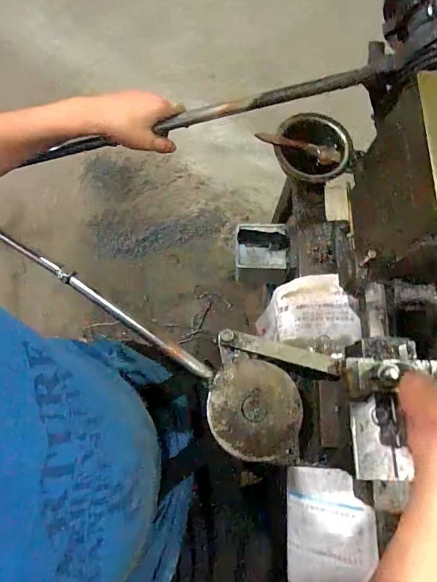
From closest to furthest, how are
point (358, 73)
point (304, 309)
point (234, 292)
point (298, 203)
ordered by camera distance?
point (358, 73), point (304, 309), point (298, 203), point (234, 292)

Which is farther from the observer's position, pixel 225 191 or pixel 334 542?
pixel 225 191

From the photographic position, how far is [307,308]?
0.619 metres

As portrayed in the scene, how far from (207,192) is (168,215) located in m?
0.177

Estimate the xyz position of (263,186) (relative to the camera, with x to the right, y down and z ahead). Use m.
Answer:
(0.183, -0.435, 1.554)

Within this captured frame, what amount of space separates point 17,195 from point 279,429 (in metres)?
1.335

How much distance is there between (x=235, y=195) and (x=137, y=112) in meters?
1.162

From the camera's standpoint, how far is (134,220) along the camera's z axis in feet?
4.883

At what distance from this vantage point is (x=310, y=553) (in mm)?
524

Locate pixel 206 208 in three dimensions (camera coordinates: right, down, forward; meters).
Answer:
(-0.047, -0.318, 1.440)

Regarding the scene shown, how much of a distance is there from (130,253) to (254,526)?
1069mm

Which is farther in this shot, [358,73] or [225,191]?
[225,191]

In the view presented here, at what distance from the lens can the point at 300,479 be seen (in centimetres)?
55.0

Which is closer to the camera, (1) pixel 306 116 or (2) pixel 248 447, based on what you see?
(2) pixel 248 447

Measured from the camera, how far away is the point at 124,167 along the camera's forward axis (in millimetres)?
1546

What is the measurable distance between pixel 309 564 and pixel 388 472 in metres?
0.235

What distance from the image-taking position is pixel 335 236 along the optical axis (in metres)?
0.643

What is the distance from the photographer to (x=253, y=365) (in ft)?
1.410

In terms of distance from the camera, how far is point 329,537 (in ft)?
1.702

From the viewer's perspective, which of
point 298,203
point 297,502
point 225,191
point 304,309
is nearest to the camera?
point 297,502

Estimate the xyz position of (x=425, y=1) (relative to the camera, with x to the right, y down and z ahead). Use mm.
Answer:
(277, -389, 491)

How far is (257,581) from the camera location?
55.5 cm

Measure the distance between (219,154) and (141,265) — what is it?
531mm
